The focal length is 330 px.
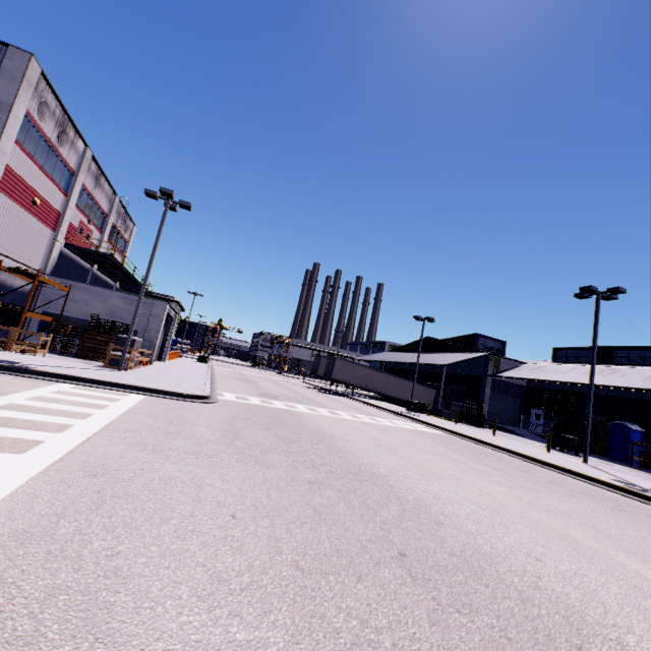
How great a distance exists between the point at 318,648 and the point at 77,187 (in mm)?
31097

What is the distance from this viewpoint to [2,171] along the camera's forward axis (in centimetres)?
1661

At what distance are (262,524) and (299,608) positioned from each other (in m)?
1.62

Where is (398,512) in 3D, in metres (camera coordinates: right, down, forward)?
(1.37, 3.51, 6.13)

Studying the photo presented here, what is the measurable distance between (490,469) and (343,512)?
901 centimetres

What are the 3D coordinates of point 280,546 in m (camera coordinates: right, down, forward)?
(-0.58, 2.83, 4.17)

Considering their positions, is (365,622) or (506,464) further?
(506,464)

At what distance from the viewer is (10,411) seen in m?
7.49

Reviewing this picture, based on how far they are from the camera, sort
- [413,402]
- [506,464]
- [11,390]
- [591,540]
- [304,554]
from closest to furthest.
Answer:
[304,554] < [591,540] < [11,390] < [506,464] < [413,402]

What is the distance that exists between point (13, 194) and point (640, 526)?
30.1 m

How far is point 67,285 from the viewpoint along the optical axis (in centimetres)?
2333

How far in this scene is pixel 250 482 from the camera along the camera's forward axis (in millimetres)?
6117

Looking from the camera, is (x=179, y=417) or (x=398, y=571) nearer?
(x=398, y=571)

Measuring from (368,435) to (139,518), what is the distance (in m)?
11.1

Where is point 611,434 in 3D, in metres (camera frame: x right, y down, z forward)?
(22.14, 8.46, 25.17)

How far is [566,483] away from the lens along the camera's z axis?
1232cm

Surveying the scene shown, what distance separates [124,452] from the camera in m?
6.38

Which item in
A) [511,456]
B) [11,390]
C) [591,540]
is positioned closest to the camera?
[591,540]

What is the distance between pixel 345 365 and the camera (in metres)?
40.2

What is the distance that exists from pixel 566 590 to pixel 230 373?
3730 centimetres

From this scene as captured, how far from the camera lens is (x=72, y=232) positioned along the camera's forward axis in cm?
2486

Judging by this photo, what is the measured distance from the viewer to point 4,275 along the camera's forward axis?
749 inches

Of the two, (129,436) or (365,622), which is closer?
(365,622)
